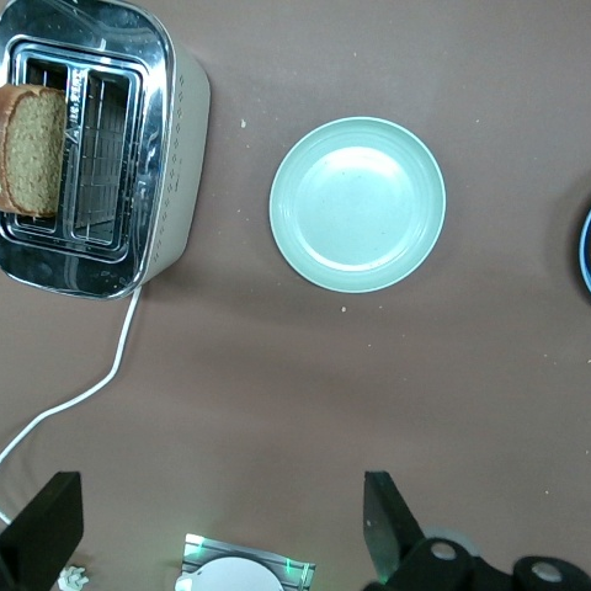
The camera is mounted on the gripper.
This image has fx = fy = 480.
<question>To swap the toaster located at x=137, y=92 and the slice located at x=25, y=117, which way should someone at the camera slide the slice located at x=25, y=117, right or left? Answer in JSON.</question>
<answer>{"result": "right"}</answer>
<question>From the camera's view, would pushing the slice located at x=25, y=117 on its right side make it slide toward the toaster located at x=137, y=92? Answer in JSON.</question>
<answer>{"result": "no"}</answer>
